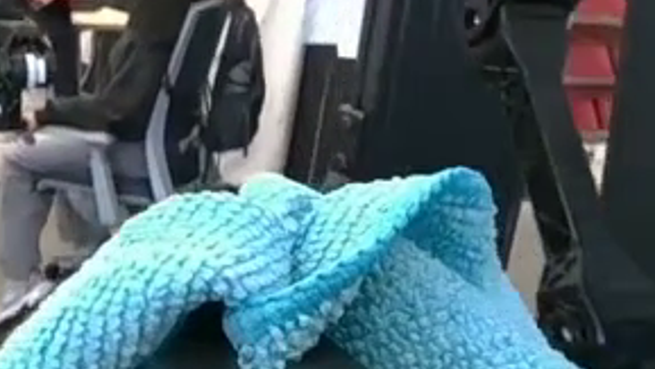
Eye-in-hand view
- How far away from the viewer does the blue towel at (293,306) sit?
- around 3.4 in
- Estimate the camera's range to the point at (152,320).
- around 3.3 in
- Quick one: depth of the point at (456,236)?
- around 4.5 in
